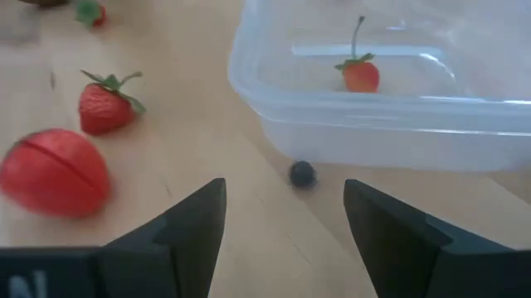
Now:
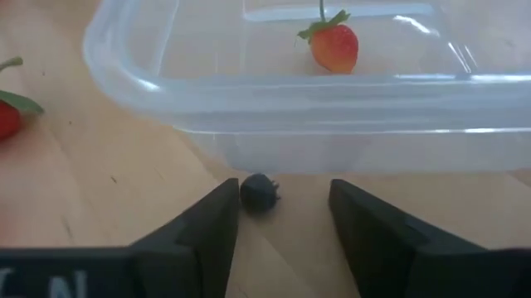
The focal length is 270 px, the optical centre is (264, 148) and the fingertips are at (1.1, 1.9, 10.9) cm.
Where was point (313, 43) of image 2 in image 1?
[345, 73]
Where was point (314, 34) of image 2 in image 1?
[347, 67]
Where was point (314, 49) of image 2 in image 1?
[346, 77]
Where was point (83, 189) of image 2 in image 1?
[176, 164]
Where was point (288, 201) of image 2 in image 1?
[323, 185]
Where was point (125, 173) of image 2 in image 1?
[205, 156]
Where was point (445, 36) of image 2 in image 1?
[456, 74]
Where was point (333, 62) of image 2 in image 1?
[360, 86]
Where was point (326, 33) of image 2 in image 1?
[356, 67]
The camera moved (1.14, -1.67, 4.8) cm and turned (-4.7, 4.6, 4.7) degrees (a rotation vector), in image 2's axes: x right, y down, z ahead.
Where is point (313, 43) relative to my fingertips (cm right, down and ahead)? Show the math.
In image 1: (345, 73)
Lens distortion: small
Corrected for the turn = (345, 73) rotated by (4.7, -4.6, -4.7) degrees = (316, 45)
Disparity in x = 316 - 313 = 3 px, too small to triangulate
Depth by eye ≈ 14.0 cm
Right of the camera = (x - centre x) * depth / focal length = (313 - 264) * 14.0 / 270 = 2.5 cm
Down from the camera = (y - centre y) * depth / focal length = (43 - 148) * 14.0 / 270 = -5.4 cm
From the fingertips = (right, down, depth) - fingertips = (2.5, -5.4, 14.0) - (1.1, 1.9, 10.9) = (1.4, -7.3, 3.1) cm
Between the fingers? no
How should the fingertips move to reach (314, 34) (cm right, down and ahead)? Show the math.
In image 1: (347, 67)
Lens distortion: small
Corrected for the turn = (347, 67) rotated by (4.7, -4.6, -4.7) degrees = (318, 38)
Disparity in x = 318 - 314 = 4 px, too small to triangulate
Depth by eye ≈ 14.0 cm
Right of the camera = (x - centre x) * depth / focal length = (314 - 264) * 14.0 / 270 = 2.6 cm
Down from the camera = (y - centre y) * depth / focal length = (34 - 148) * 14.0 / 270 = -5.9 cm
From the fingertips = (right, down, depth) - fingertips = (2.6, -5.9, 14.0) - (1.1, 1.9, 10.9) = (1.5, -7.8, 3.1) cm
Between the fingers? no
